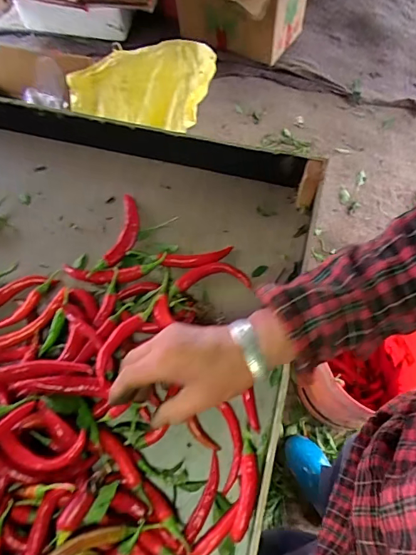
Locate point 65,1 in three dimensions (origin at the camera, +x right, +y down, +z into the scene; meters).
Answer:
(-0.609, -1.178, 1.754)

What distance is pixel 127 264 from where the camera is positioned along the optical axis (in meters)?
0.554

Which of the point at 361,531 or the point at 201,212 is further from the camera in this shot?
the point at 201,212

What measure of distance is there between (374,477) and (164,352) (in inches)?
8.44

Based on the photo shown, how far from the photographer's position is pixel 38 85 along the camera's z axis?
131.7 centimetres

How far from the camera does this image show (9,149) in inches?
26.19

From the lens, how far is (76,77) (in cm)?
100.6

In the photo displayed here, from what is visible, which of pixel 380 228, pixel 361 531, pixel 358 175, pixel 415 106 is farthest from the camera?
pixel 415 106

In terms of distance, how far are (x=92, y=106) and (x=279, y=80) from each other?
112.2 centimetres

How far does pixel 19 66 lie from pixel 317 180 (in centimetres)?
116.8

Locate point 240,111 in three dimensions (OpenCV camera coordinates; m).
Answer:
(0.137, -0.693, 1.713)

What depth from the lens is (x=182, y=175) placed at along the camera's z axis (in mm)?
633

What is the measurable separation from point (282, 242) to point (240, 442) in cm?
27.1

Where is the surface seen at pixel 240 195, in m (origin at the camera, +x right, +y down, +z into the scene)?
(0.048, -0.123, 0.614)

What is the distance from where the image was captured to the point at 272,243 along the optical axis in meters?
0.575

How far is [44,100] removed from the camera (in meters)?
1.264

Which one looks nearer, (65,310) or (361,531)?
(361,531)

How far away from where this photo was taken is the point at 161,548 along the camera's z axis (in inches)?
15.96

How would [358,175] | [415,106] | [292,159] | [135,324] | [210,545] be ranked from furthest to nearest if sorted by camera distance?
[415,106] > [358,175] > [292,159] > [135,324] > [210,545]

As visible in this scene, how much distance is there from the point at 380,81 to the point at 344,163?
1.981 ft

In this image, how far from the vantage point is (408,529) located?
24.0 centimetres

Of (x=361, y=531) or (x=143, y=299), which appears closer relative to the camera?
(x=361, y=531)

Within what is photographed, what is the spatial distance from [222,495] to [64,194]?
46.0 cm
